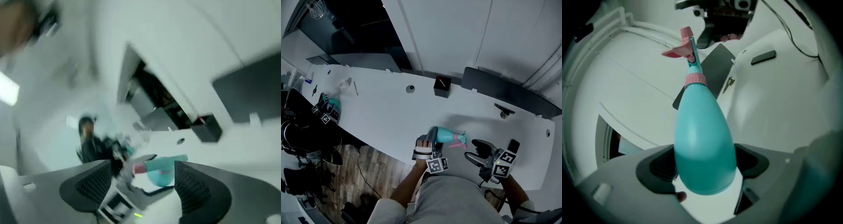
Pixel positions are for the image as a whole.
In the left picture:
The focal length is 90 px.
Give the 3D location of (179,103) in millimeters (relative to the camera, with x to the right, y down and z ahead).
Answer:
(347, -81, 792)

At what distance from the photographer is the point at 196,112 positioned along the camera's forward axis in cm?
72.1

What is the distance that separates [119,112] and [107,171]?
2.81 meters

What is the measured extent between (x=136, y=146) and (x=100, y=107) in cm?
189.9

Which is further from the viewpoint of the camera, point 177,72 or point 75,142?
point 75,142

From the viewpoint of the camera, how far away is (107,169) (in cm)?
8.5

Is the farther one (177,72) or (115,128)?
(115,128)

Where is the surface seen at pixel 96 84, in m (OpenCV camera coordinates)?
(-1.387, -0.870, 2.736)

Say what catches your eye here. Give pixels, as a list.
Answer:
- bottle (160,173)

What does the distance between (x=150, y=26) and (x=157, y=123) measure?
2.906 ft

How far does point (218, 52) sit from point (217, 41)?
59 millimetres

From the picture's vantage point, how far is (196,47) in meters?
0.43

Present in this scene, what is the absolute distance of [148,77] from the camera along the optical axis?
158.8 centimetres

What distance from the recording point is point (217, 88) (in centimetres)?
26.9

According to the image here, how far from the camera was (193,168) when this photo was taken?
6.2cm

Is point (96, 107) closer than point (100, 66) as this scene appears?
No

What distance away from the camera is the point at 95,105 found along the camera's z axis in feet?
8.69

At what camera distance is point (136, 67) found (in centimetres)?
130.8
